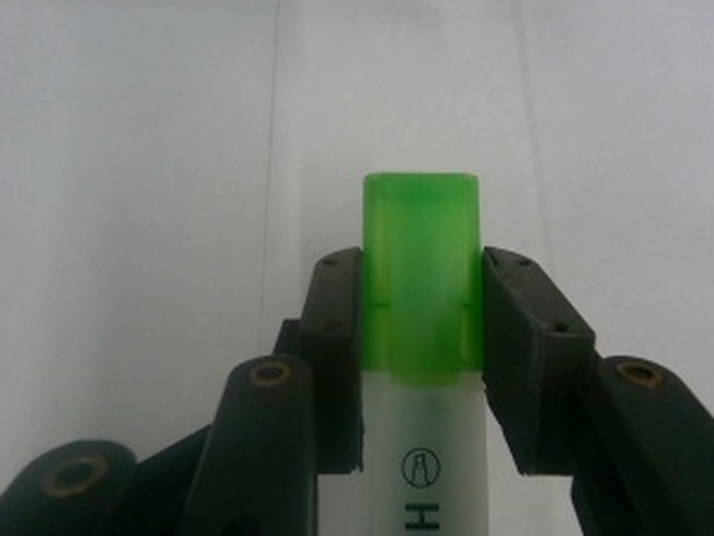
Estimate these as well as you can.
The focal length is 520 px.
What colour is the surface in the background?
White or light grey

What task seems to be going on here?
The gripper seems to be grasping a capped marker or highlighter.

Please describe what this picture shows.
A dark two-fingered gripper is around a marker-like object with a translucent green cap and a white body, in front of a plain pale surface.

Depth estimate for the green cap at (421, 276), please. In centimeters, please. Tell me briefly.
Maybe 9.0 cm.

